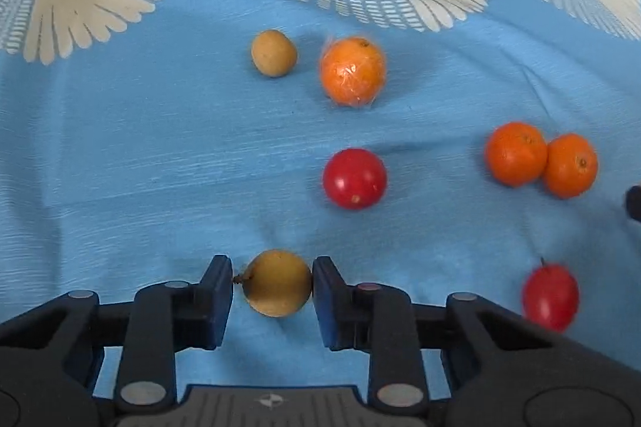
- more remote of the tan fruit near (274,51) and the small tan-yellow fruit near (277,283): The tan fruit
- required jaw opening for the small tan-yellow fruit near (277,283): 0.024 m
- the tan fruit near (274,51)_width: 0.026 m
- gripper opening for the red tomato: 0.030 m
